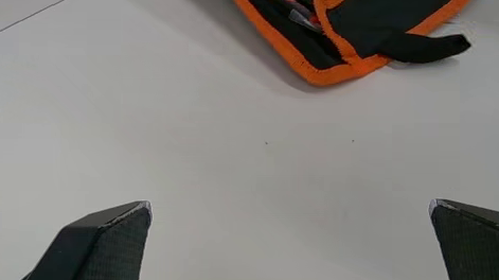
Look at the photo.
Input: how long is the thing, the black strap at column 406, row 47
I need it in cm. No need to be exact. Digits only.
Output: 5
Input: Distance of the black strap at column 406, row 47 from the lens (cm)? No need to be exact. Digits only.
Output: 26
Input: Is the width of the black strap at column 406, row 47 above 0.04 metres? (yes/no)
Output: No
